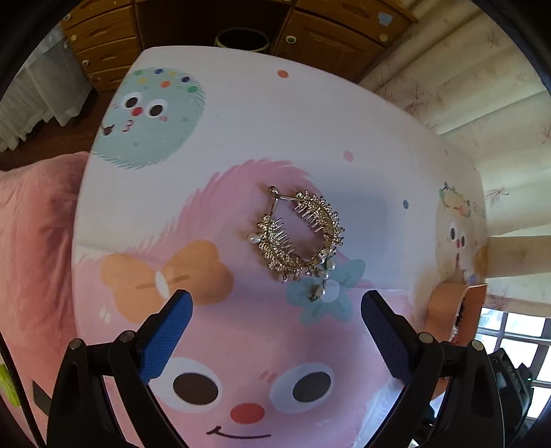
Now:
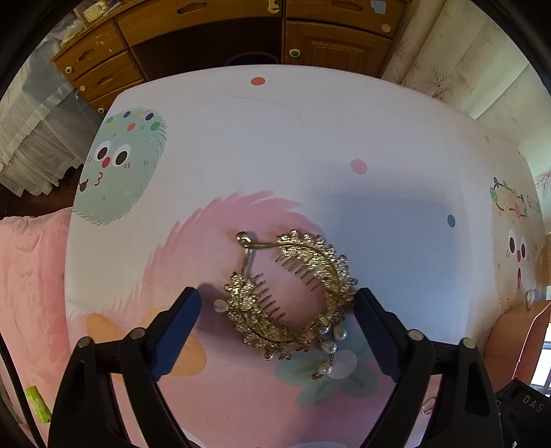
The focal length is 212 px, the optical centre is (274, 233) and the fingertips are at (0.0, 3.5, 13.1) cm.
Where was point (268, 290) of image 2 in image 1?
[285, 230]
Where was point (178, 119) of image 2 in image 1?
[217, 89]
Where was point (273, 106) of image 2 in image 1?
[294, 98]
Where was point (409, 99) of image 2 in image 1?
[391, 113]
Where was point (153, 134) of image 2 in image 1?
[191, 96]
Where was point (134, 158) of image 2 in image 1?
[171, 113]
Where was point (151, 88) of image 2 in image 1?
[183, 53]
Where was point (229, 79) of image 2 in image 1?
[260, 65]
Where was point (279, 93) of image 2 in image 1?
[299, 88]
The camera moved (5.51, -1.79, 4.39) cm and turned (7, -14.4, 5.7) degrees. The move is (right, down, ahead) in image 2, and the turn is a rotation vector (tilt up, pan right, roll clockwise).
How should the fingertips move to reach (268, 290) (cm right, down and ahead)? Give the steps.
Same point in image 1: (285, 230)
Lens distortion: small
With the camera's turn undone = (285, 230) rotated by (-7, 14.4, -5.7) degrees = (341, 253)
Shift in x = 341 - 268 = 73 px
Pixels from centre = 341 - 274 = 67 px
Depth = (focal length × move right - pixels from centre × move ahead) / shift = (212 × 5.51 - 67 × 4.39) / 73 = (1168.12 - 294.13) / 73 = 873.99 / 73 = 12.0 cm
Right of the camera = (x - centre x) × depth / focal length = (268 - 274) × 12.0 / 212 = -0.3 cm
Down from the camera = (y - centre y) × depth / focal length = (290 - 233) × 12.0 / 212 = 3.2 cm
Offset = (right, down, depth) - fingertips = (-0.3, 3.2, 12.0) - (0.0, 3.5, 13.1) = (-0.3, -0.3, -1.1) cm
Between the fingers? yes
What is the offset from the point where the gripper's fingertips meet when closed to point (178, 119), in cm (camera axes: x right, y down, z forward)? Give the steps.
Same point in image 1: (217, 89)
Lens distortion: noticeable, but triangulation still works here
With the camera's turn undone = (217, 89) rotated by (-7, 14.4, -5.7) degrees = (262, 132)
Shift in x = 262 - 178 = 84 px
Pixels from centre = 262 - 274 = -12 px
Depth = (focal length × move right - pixels from centre × move ahead) / shift = (212 × 5.51 - (-12) × 4.39) / 84 = (1168.12 - (-52.68)) / 84 = 1220.8 / 84 = 14.5 cm
Right of the camera ≈ -7.9 cm
Down from the camera ≈ -9.5 cm
Offset = (right, down, depth) - fingertips = (-7.9, -9.5, 14.5) - (0.0, 3.5, 13.1) = (-7.9, -13.0, 1.4) cm
Between the fingers? no
